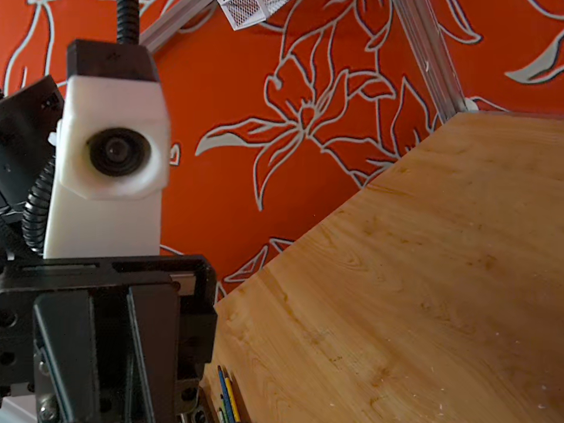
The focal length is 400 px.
Tell me the distance between the camera and the spot at 81,147. Report lengths in cm. A rough figure will do. Format: JSON
=> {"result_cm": 12}
Of the two, the spot at 410,209 and the spot at 117,110, which is closest to the camera? Format: JSON
=> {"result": "spot at 117,110"}
From this vantage point, how far off is the spot at 283,312? Report lengths in cm. A rough figure will do. Format: JSON
=> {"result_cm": 64}
